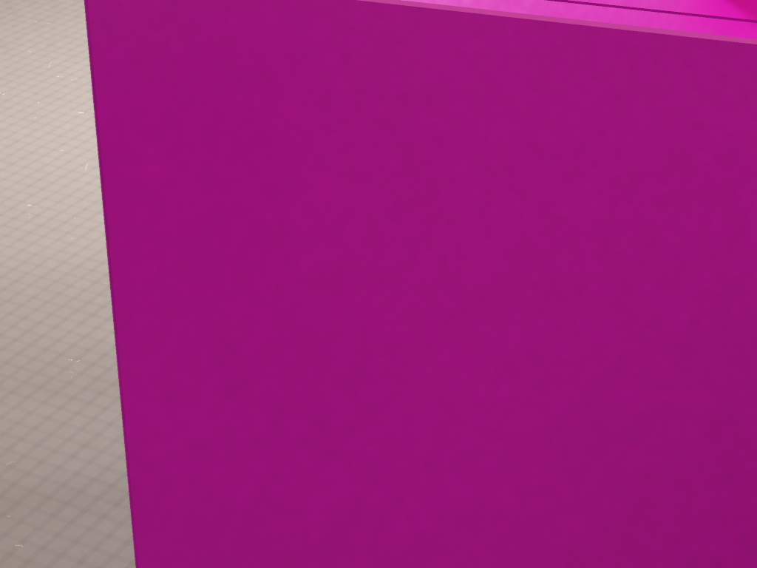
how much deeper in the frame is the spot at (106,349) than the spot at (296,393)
70.8 cm
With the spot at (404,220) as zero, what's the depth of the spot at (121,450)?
63.5 cm
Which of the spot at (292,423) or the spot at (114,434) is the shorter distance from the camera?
The spot at (292,423)
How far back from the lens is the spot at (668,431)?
46.7 cm
